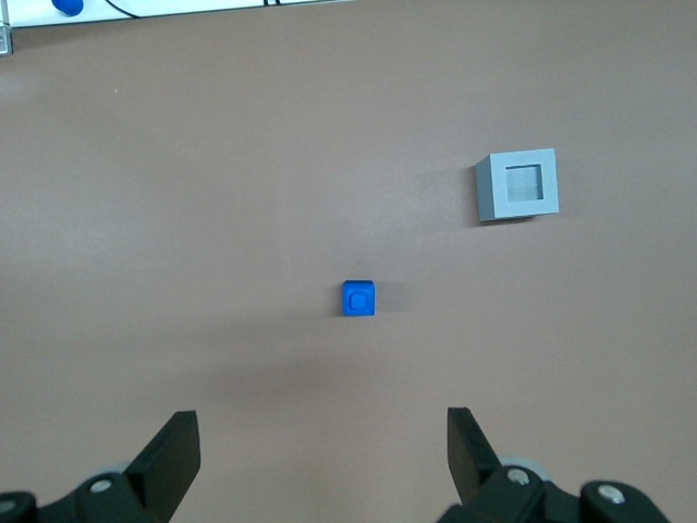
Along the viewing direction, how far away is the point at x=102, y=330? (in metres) 0.686 metres
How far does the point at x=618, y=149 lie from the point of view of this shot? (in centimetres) 66.0 centimetres
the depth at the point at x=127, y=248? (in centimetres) 68.2 centimetres
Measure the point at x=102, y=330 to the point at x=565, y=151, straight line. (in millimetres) 804 millimetres
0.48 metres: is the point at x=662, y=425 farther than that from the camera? yes
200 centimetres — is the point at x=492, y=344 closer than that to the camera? yes
